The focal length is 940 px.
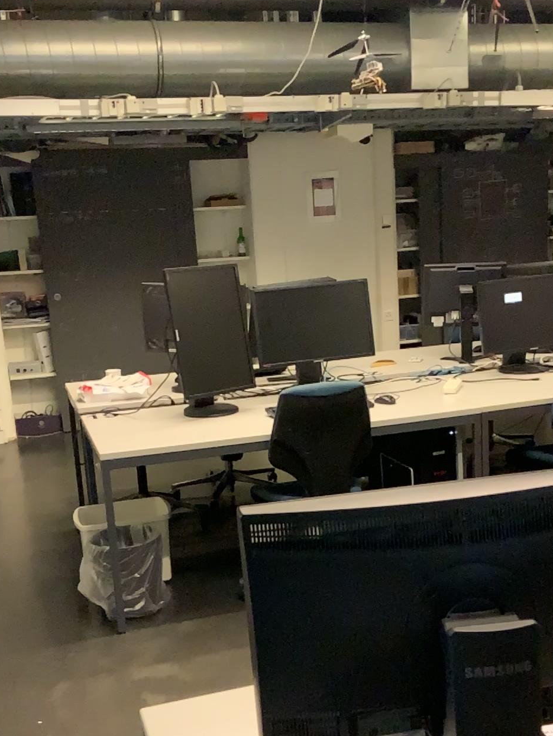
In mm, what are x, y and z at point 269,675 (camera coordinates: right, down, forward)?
(-8, 389, 1168)

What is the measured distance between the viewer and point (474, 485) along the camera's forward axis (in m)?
1.18

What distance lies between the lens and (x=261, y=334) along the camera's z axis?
15.2 ft

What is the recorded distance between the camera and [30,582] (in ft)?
13.7

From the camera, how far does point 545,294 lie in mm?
4691

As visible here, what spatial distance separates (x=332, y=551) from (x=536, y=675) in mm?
327

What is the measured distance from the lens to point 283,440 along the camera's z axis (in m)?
3.54

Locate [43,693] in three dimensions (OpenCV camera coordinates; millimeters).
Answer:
(-792, 1105, 3151)

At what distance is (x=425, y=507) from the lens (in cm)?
115

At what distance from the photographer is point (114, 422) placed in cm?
400

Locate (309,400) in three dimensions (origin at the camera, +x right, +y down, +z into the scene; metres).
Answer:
(0.13, 0.12, 3.58)

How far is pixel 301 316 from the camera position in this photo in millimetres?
4388

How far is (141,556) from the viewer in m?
3.65
